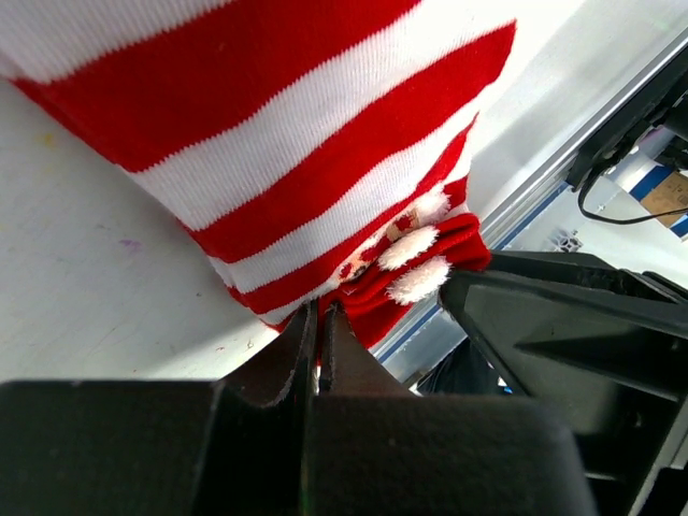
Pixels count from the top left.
The z-distance from the camera to point 299,217 is 9.1 cm.
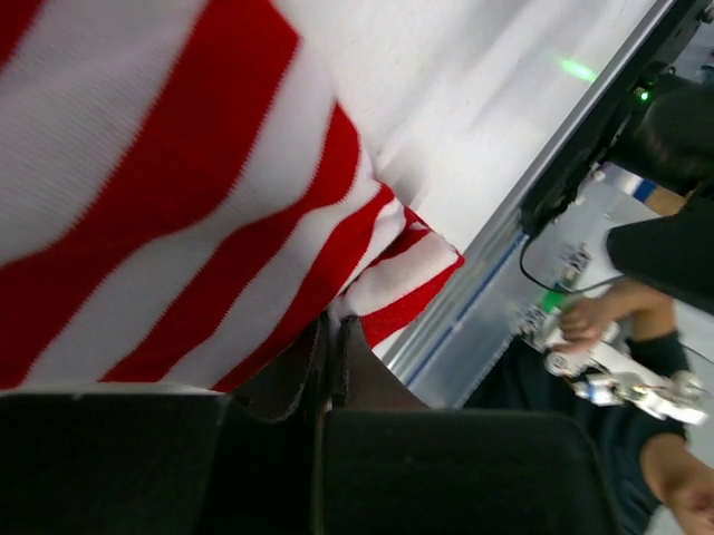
The z-distance from the camera to point 306,192 is 9.2 cm.
